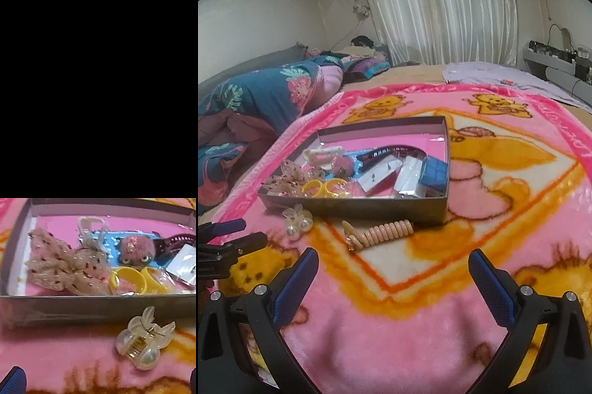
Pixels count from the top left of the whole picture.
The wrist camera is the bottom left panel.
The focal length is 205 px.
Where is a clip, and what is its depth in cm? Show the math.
Location: (141, 343)
Opposite edges: (127, 325), (161, 349)
Apparent size = √((161 − 127)² + (349 − 325)²) = 42 px
Real size ≈ 3.2 cm
Distance from the camera = focal length × real size ÷ apparent size = 205 × 3.2 ÷ 42 = 15.6 cm
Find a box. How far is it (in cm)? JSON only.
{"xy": [107, 308], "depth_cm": 15.9}
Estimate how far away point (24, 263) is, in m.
0.21
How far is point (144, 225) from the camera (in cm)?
31.7
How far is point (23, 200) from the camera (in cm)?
32.9
